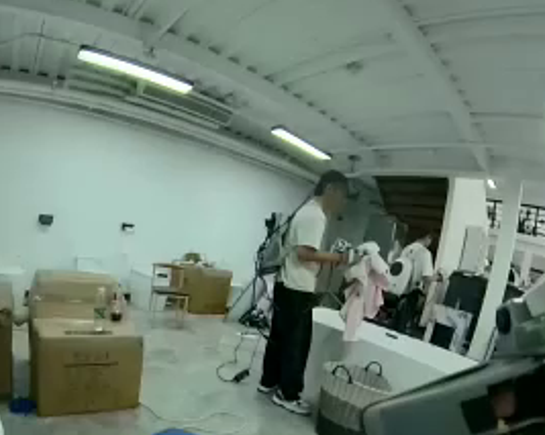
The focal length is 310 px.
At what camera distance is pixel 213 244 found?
5069 mm

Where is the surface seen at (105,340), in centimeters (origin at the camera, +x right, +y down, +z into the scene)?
(-80.7, 57.0, 126.1)

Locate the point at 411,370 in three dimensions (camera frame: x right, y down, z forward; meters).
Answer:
(0.927, 0.893, 1.798)

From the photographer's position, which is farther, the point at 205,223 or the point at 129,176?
the point at 205,223

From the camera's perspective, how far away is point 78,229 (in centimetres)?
354.1

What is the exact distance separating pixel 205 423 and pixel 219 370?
2.656 feet

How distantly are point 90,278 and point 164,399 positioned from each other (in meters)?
0.927

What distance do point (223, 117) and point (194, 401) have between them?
3.710 metres

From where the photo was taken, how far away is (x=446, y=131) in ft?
13.515

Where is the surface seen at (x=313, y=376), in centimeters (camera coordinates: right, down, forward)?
(33.7, 109.4, 202.6)

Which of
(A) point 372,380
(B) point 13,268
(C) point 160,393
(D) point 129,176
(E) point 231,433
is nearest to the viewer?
(E) point 231,433

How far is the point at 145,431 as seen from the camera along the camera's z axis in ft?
3.882

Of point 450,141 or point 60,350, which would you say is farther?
point 450,141

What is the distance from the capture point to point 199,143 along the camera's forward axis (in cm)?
485.1

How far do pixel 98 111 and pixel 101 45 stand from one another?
3.629ft

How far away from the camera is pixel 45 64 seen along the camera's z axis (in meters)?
3.059

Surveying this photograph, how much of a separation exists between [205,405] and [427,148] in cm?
473.6

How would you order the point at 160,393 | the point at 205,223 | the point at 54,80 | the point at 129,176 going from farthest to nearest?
the point at 205,223, the point at 129,176, the point at 54,80, the point at 160,393

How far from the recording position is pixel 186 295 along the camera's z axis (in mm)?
3420

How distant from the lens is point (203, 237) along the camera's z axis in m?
4.923

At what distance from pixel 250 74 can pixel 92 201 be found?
2.455 metres

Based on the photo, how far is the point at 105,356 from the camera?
1.254 meters
